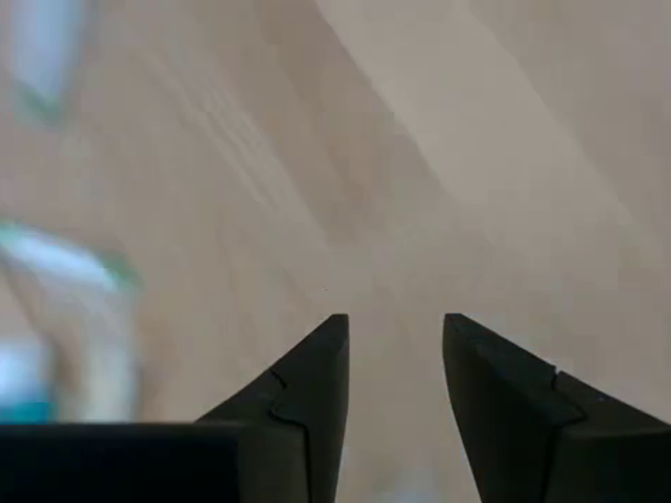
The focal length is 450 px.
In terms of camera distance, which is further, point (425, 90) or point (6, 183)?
point (6, 183)

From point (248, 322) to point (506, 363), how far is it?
13.0cm

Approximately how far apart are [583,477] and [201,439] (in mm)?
44

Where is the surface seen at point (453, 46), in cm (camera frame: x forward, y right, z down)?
(16.9, 4.5, -7.8)

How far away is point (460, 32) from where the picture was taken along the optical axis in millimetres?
169

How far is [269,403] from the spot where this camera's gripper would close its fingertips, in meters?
0.051

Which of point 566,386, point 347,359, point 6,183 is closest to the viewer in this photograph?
point 566,386

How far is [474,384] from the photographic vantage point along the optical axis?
8.4 cm

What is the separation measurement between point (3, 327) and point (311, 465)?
0.225 metres

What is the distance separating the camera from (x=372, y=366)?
0.174 metres

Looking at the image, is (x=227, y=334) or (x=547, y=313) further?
(x=227, y=334)

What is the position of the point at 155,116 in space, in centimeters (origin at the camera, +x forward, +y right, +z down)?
(20.3, -7.9, -6.0)

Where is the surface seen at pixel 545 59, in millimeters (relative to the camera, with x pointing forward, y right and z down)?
(161, 76, -70)

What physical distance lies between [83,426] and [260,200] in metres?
0.157

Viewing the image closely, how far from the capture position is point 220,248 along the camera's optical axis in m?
0.193

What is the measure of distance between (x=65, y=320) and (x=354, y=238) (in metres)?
0.142

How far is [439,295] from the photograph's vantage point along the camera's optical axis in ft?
0.552

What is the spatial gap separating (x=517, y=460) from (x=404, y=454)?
112 mm

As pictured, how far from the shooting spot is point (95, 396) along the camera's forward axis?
0.678 ft

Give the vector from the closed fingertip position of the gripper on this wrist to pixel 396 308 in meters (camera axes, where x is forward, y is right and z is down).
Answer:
(0.064, 0.009, 0.002)

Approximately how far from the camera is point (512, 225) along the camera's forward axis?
0.162 metres

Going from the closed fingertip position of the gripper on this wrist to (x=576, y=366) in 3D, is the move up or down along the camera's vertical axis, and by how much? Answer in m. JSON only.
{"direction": "down", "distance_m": 0.021}

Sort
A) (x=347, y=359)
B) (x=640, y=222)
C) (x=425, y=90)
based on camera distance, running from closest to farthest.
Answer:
1. (x=347, y=359)
2. (x=640, y=222)
3. (x=425, y=90)

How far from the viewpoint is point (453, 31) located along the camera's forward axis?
0.556 feet

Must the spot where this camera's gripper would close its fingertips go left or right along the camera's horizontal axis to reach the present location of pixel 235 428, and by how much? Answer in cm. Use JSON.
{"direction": "left", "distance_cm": 2.2}

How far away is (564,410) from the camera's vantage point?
6.0 centimetres

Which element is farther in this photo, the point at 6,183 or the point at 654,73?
the point at 6,183
